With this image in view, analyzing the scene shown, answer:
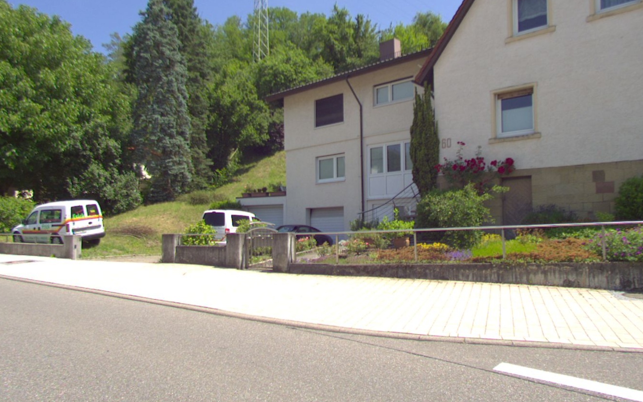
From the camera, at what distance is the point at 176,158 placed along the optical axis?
29.3 m

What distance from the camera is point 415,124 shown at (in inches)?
743

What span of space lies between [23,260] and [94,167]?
1319 cm

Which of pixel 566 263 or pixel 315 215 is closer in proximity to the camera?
pixel 566 263

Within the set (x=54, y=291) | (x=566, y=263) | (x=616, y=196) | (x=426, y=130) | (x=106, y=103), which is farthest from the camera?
(x=106, y=103)

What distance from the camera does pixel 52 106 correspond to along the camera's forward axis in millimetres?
26884

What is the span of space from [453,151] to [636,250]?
6917 mm

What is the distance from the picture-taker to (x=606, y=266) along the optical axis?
8.60m

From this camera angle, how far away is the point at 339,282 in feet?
31.6

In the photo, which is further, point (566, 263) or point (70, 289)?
point (70, 289)

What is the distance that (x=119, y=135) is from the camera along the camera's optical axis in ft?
100

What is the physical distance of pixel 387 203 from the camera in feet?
64.5

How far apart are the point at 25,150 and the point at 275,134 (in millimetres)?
17745

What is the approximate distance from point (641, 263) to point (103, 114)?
30990mm

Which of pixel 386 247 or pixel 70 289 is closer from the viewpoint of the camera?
pixel 70 289

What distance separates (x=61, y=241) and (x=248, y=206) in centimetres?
913

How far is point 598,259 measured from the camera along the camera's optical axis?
28.6 feet

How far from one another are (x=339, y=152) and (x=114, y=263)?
35.3 ft

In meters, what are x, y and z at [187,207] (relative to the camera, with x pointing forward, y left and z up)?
(26.60, 7.42, -0.32)

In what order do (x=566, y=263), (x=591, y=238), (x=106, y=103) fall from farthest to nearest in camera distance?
1. (x=106, y=103)
2. (x=591, y=238)
3. (x=566, y=263)

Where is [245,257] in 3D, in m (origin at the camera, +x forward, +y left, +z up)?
(12.20, 1.95, -1.40)

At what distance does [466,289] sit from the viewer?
8.66 metres

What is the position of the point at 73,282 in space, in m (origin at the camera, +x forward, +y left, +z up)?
(10.77, 5.60, -1.79)
